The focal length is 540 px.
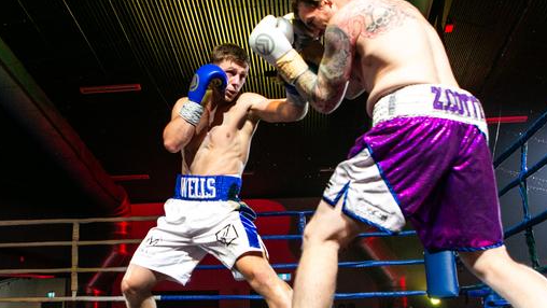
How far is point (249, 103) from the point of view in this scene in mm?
2376

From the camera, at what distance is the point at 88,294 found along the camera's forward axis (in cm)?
851

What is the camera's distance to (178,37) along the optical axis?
5.47 m

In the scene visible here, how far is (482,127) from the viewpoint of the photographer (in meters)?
1.34

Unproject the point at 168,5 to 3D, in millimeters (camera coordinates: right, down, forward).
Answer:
(-973, -1373, 4990)

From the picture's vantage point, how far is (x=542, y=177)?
930 centimetres

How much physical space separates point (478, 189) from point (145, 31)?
4.67 meters

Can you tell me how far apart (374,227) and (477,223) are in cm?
25

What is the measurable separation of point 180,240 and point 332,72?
1121 mm

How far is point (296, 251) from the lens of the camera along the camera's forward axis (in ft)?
30.6

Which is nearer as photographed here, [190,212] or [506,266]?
[506,266]

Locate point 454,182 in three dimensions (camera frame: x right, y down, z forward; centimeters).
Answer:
(43, 7, 127)

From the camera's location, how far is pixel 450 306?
9.39 metres

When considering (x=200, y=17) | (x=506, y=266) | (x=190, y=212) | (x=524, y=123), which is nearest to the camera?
(x=506, y=266)

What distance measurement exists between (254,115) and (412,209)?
1.25 m

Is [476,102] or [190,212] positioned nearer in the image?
[476,102]

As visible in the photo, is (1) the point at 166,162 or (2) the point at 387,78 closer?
(2) the point at 387,78

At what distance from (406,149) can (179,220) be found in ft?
3.87

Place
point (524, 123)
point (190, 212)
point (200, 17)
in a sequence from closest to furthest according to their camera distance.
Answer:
point (190, 212), point (200, 17), point (524, 123)

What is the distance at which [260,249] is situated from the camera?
6.78 feet

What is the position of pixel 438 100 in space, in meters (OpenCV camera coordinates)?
(0.40, -0.13, 1.29)

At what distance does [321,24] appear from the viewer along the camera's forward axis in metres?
1.56

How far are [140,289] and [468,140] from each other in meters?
1.45
